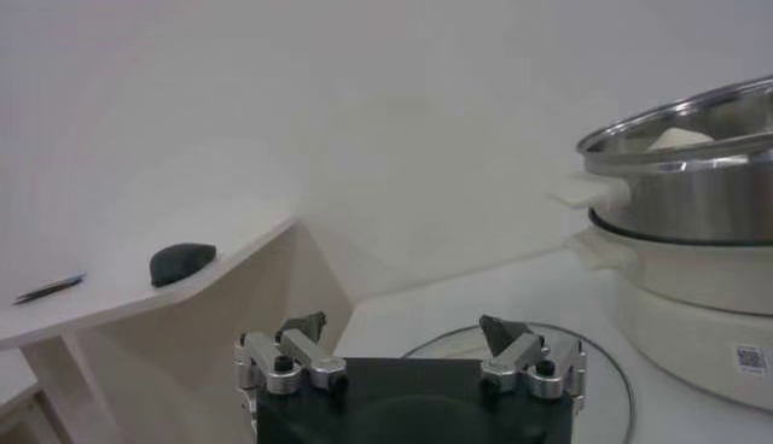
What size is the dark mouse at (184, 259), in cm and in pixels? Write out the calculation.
Actual size ~ 8.9 cm
Edges: (150, 271), (215, 249)
Apparent size = sqrt((215 - 150)**2 + (271 - 249)**2) = 69 px
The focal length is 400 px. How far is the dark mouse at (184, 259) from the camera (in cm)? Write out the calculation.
Depth = focal length * actual size / apparent size = 400 * 8.9 / 69 = 51.6 cm
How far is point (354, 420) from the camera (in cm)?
12.7
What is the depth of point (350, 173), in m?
0.738
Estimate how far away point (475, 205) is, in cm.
71.7
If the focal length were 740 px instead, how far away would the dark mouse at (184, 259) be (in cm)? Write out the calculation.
Depth = focal length * actual size / apparent size = 740 * 8.9 / 69 = 95.4 cm
